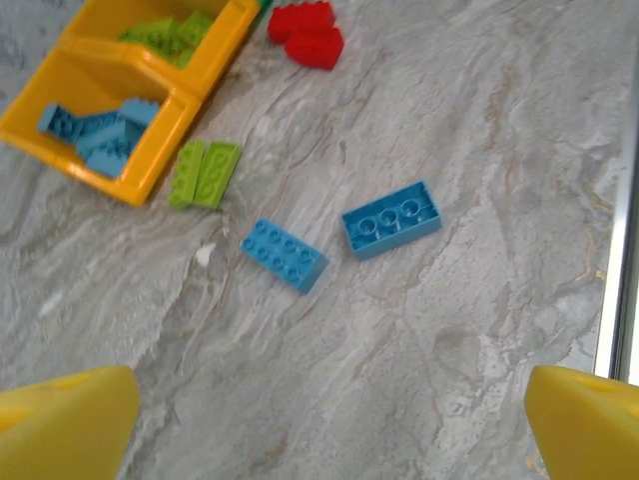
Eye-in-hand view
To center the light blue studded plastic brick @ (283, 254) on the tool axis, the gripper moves 3.5cm left and 6.5cm down.
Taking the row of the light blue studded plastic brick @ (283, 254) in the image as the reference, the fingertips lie below it.
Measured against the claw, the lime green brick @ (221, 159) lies left.
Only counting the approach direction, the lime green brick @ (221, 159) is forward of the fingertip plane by 29.3cm.
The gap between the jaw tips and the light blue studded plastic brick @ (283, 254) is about 20.6cm.
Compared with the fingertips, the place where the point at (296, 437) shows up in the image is lower.
